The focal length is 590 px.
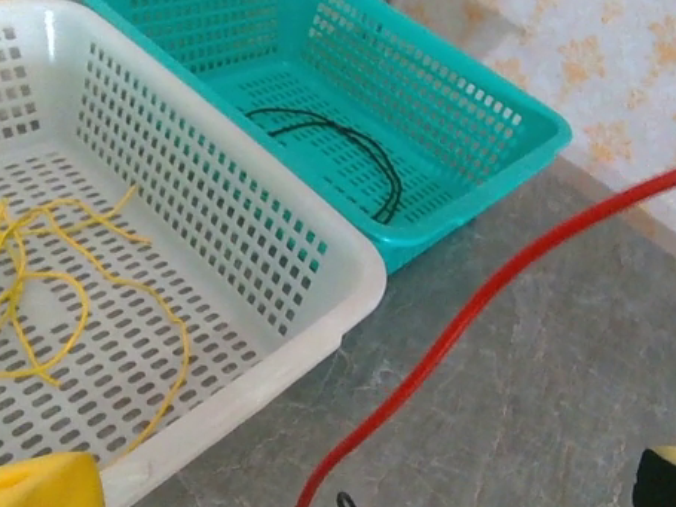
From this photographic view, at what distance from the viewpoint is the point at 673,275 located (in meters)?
0.557

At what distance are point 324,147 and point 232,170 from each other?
19.7cm

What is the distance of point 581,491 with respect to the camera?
0.373 metres

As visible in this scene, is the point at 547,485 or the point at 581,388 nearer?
the point at 547,485

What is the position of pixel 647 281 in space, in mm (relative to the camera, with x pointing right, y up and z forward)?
(293, -27, 542)

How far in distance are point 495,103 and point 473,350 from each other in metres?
0.229

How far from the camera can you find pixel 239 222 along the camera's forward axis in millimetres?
384

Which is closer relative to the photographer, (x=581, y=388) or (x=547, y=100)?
(x=581, y=388)

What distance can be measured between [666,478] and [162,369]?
319 millimetres

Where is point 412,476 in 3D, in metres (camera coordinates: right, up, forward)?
(0.046, -0.137, 0.355)

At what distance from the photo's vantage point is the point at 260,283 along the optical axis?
1.260 ft

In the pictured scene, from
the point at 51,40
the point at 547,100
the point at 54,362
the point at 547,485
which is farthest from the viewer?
the point at 547,100

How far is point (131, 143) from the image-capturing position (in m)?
0.431

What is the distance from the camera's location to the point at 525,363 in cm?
43.7

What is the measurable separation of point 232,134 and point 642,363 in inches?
14.47

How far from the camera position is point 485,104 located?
1.730 feet

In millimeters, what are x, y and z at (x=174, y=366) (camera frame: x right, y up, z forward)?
(-100, -70, 362)

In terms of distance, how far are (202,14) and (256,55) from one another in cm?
8.4

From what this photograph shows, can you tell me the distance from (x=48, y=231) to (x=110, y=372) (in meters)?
0.125

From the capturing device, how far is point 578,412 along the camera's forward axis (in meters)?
0.417

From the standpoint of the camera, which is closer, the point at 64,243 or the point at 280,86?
the point at 64,243

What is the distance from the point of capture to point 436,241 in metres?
0.494

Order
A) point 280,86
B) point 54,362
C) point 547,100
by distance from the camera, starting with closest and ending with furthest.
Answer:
point 54,362 < point 280,86 < point 547,100
